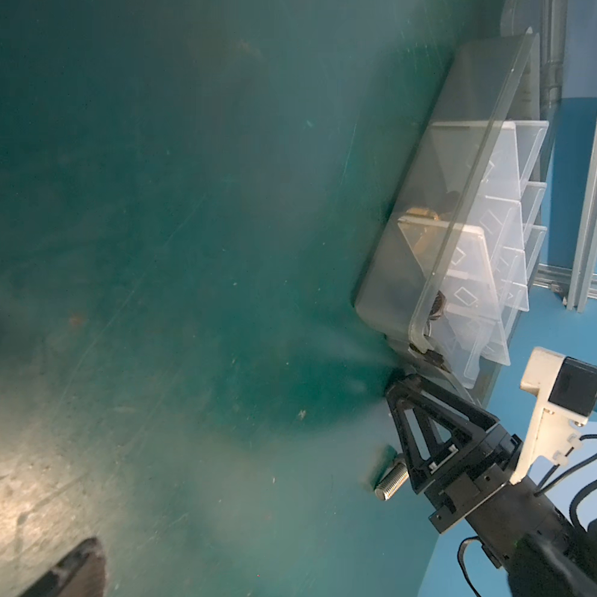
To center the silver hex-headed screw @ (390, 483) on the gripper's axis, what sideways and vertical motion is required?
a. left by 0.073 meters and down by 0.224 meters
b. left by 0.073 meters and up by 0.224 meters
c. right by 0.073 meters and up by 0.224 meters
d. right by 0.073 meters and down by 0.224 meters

d.

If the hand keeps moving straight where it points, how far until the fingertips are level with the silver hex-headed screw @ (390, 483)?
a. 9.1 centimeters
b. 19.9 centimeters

b.

